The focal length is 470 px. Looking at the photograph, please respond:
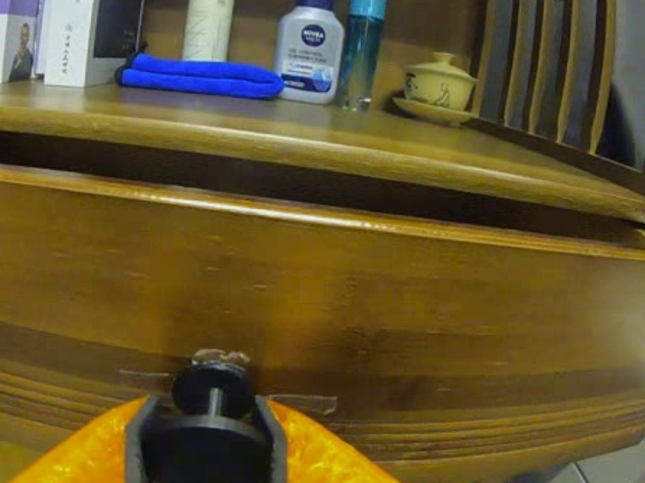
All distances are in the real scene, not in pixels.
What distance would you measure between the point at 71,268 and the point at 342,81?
39.8 centimetres

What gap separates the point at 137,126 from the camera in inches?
7.70

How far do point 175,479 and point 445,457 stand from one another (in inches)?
4.70

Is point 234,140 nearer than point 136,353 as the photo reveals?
No

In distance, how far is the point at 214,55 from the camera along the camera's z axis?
40.6 centimetres

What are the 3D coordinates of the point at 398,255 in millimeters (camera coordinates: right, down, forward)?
(22, 5, 136)

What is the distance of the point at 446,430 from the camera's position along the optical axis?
0.171 m

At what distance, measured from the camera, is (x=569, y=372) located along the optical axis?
0.170 metres

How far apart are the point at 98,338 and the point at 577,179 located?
289 mm

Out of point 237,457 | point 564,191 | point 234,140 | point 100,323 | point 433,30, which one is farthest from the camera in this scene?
point 433,30

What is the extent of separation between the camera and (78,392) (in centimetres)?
14.0

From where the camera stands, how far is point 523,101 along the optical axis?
43.6cm

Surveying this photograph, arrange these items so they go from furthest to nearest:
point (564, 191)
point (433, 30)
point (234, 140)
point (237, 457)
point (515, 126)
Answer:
point (433, 30), point (515, 126), point (564, 191), point (234, 140), point (237, 457)

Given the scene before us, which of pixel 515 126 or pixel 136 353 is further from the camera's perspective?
pixel 515 126

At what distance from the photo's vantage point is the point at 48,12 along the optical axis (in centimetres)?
28.3

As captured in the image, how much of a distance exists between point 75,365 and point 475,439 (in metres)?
0.160

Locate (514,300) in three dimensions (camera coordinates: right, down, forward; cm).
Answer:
(6.5, 2.3, 14.9)

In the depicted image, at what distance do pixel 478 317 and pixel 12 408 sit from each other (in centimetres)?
17.1

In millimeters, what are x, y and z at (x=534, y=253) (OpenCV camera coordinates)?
(69, 5, 143)

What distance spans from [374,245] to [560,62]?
1.167 ft

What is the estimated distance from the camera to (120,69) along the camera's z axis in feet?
1.125

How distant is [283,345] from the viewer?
0.143m

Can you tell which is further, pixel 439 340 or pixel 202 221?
pixel 439 340
